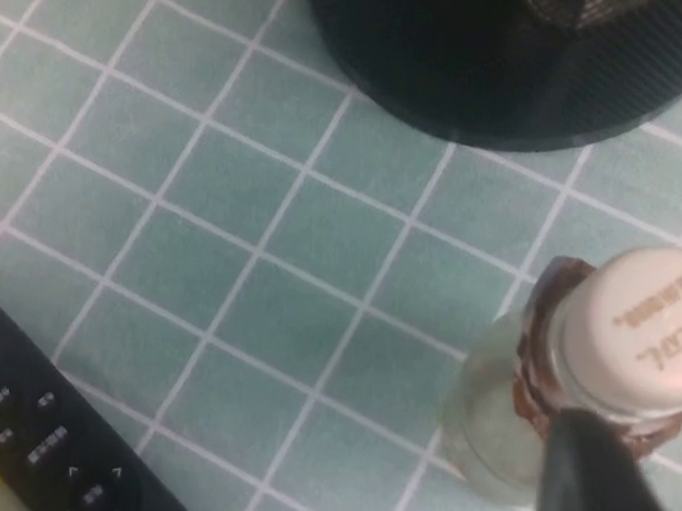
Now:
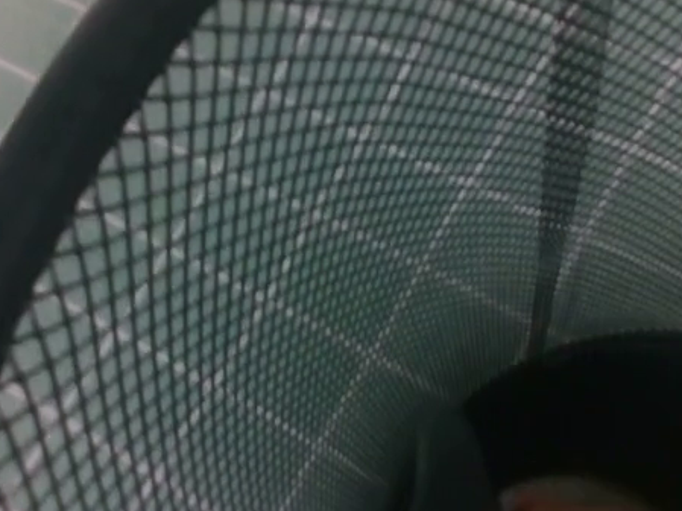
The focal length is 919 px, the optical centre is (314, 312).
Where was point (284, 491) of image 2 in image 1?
out of view
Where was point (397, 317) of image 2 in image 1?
out of view
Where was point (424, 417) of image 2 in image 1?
out of view
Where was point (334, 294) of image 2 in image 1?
out of view
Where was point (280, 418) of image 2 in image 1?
out of view
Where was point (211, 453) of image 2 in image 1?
out of view
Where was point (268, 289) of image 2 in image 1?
out of view
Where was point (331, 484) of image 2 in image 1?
out of view
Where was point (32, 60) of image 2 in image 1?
out of view
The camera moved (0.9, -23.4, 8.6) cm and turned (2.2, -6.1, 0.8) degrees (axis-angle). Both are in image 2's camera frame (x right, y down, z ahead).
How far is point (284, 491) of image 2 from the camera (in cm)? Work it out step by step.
In image 1: out of view, so can't triangulate
Depth by eye ≈ 35.3 cm
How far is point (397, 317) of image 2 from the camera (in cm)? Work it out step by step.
In image 1: out of view, so can't triangulate
Depth by eye ≈ 37.0 cm
